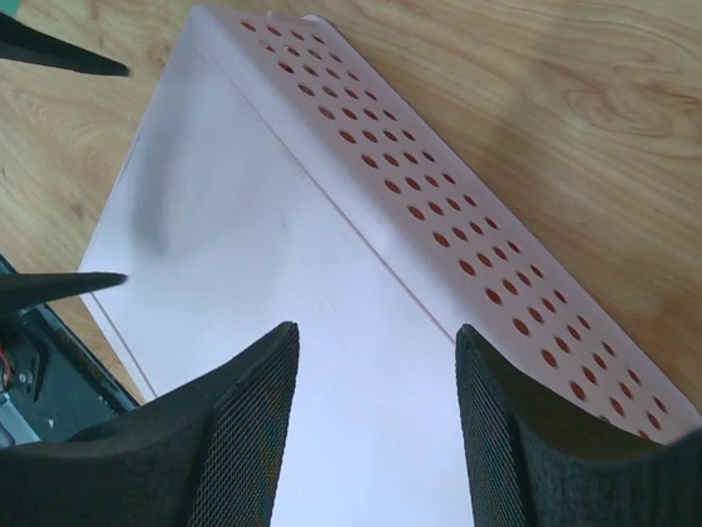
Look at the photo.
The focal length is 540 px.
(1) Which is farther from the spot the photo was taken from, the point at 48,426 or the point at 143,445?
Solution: The point at 48,426
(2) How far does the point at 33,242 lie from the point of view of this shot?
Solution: 21.1 in
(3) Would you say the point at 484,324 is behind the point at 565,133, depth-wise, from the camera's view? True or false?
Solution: False
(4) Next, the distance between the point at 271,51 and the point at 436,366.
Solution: 6.0 in
